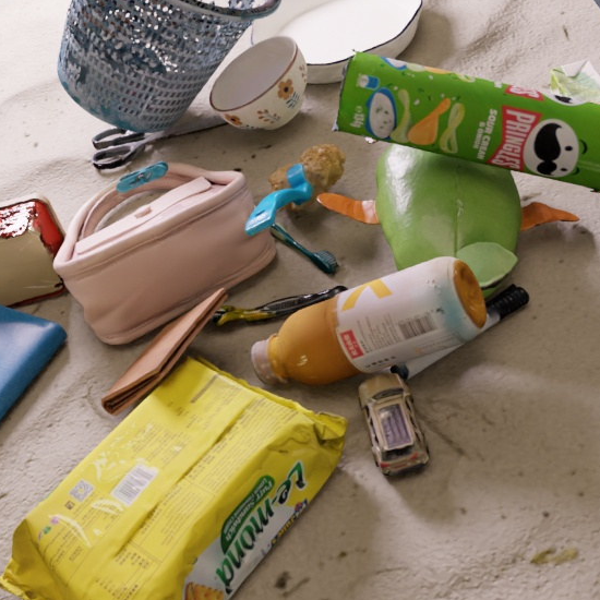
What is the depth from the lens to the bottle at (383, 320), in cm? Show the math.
Edges: (253, 366), (481, 290)
True span across the view ~ 18.9 cm
Span in pixels = sqrt((481 - 253)**2 + (366 - 290)**2) = 240 px
Focal length ~ 1000 px
Distance = focal length * true span / span in pixels = 1000 * 18.9 / 240 = 78.8 cm
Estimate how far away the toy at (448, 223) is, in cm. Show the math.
Edges: (320, 197), (576, 220)
True span across the view ~ 22.5 cm
Span in pixels = sqrt((576 - 320)**2 + (220 - 197)**2) = 257 px
Distance = focal length * true span / span in pixels = 1000 * 22.5 / 257 = 87.5 cm
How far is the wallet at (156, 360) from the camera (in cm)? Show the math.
Edges: (222, 288), (112, 415)
True span across the view ~ 14.0 cm
Span in pixels = sqrt((222 - 112)**2 + (415 - 288)**2) = 168 px
Distance = focal length * true span / span in pixels = 1000 * 14.0 / 168 = 83.3 cm
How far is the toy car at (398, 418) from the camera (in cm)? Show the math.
Edges: (378, 373), (407, 474)
True span across the view ~ 7.9 cm
Span in pixels = sqrt((407 - 378)**2 + (474 - 373)**2) = 105 px
Distance = focal length * true span / span in pixels = 1000 * 7.9 / 105 = 75.2 cm
